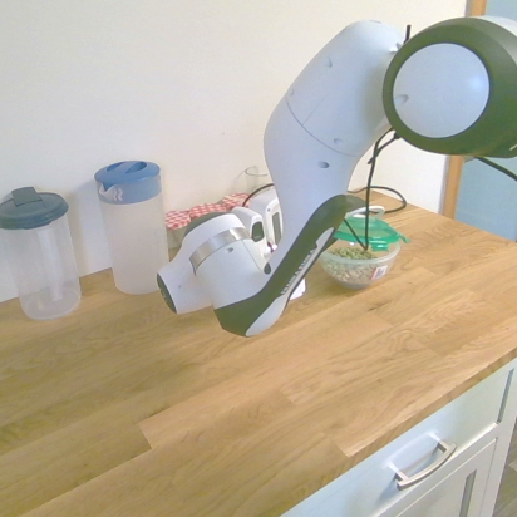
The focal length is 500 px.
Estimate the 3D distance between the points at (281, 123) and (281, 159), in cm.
3.8
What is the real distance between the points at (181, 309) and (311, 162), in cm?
33.6
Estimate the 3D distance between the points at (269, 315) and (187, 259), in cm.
14.2
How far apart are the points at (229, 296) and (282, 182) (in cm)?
18.8
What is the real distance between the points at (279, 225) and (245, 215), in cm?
6.5
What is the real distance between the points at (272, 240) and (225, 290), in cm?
19.4
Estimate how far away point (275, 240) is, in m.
0.82
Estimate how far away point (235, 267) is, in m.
0.66
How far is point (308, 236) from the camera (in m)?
0.55
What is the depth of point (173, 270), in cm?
72.2
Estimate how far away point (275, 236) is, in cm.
81.9
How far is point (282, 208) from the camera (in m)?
0.55
